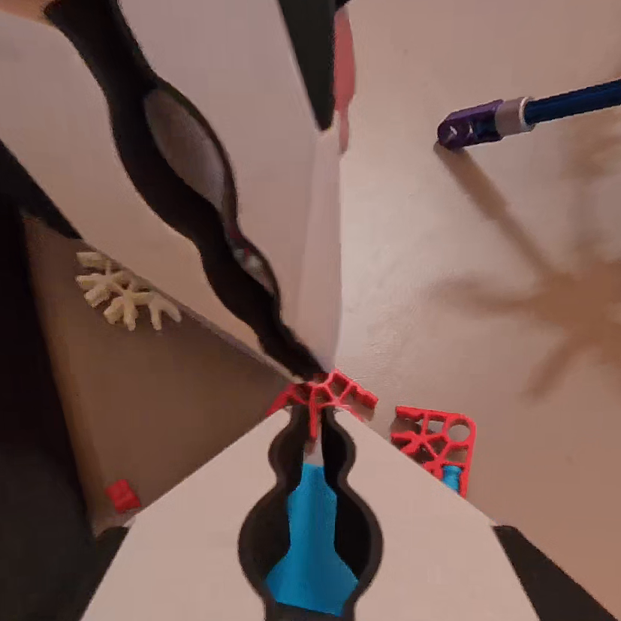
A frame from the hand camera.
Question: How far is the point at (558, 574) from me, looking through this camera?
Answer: ~7.9 centimetres.

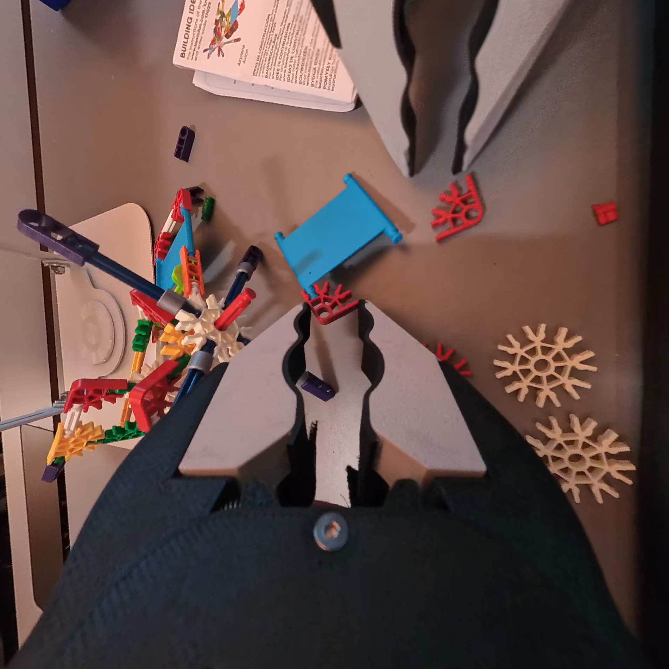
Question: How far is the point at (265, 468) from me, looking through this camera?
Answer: ~6.7 centimetres.

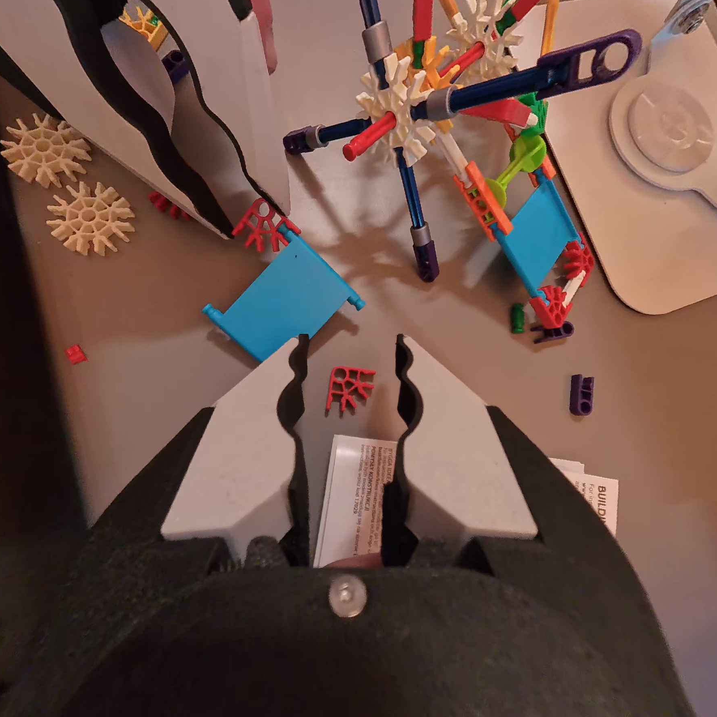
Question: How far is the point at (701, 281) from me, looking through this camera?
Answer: ~21.9 centimetres.

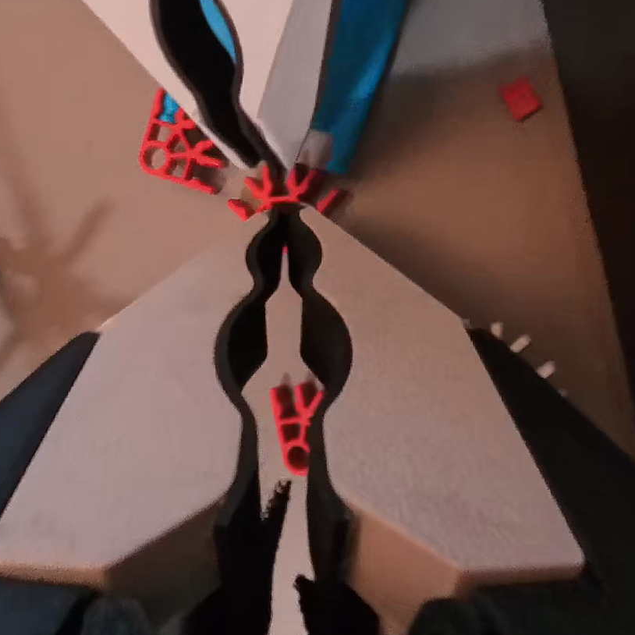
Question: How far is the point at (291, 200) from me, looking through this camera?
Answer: ~16.4 centimetres.

